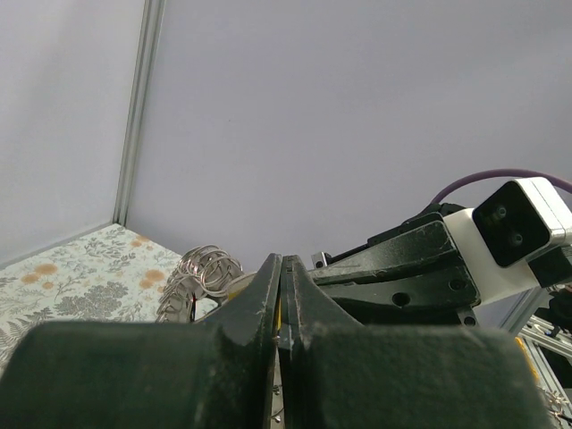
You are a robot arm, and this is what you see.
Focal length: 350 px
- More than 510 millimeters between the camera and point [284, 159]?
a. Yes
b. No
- a
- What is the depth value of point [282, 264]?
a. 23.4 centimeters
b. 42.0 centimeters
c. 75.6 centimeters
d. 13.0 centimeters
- d
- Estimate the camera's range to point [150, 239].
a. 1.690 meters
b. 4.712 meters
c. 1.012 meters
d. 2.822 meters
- c
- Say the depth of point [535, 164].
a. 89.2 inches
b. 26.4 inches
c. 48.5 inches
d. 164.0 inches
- b
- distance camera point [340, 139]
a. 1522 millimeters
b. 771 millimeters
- b
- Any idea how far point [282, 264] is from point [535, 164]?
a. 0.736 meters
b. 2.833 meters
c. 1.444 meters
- a
